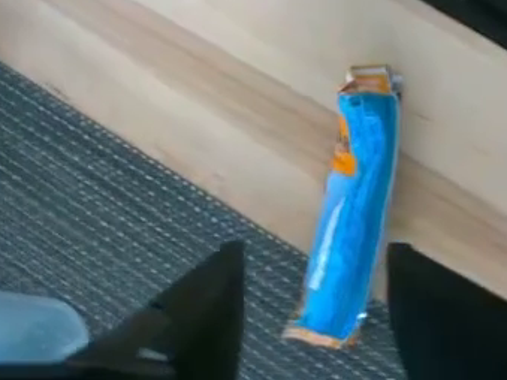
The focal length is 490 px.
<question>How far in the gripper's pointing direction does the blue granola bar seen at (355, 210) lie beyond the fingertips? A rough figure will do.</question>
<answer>0.10 meters more.</answer>
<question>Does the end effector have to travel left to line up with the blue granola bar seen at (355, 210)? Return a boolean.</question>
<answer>false</answer>
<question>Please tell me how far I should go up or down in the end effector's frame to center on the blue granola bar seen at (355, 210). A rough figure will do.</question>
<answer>It's 0.03 meters down in the gripper's frame.</answer>
